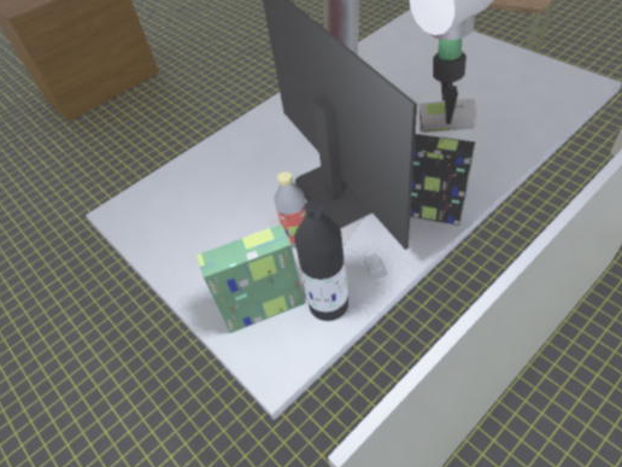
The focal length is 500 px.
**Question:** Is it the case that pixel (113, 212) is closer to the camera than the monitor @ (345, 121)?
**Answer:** nope

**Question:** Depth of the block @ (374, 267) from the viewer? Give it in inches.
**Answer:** 43.1

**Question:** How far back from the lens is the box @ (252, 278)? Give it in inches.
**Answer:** 37.8

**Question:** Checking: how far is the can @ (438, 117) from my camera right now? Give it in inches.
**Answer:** 43.3

